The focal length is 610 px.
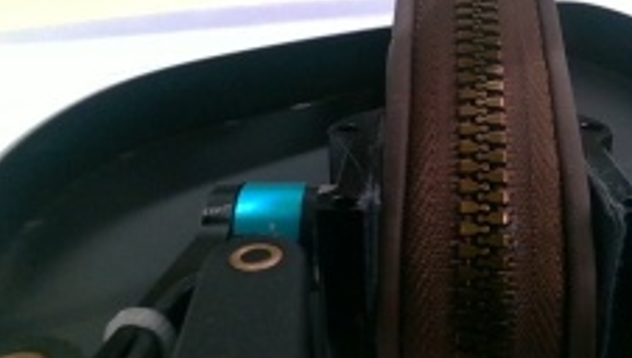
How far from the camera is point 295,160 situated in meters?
0.197

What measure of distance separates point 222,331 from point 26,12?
0.195 meters

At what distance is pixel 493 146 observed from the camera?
8.2 centimetres

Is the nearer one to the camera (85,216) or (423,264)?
(423,264)

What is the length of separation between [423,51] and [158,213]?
0.347ft

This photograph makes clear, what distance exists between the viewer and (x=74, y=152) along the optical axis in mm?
163

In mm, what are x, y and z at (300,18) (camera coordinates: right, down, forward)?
(-5, -68, 258)

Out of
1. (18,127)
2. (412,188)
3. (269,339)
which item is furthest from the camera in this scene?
(18,127)

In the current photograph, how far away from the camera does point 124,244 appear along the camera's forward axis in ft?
0.552

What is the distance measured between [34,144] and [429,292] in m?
0.108

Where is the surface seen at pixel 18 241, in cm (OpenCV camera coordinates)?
(-6.9, 1.5, 15.6)

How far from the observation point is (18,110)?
19.3 centimetres

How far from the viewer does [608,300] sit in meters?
0.078

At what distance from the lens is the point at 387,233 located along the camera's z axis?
83 mm

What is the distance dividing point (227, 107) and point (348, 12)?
4.02 inches

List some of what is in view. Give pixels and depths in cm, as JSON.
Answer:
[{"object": "brown pouch", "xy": [485, 244], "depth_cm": 7.8}]

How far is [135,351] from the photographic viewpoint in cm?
7.2

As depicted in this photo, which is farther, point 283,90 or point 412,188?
point 283,90
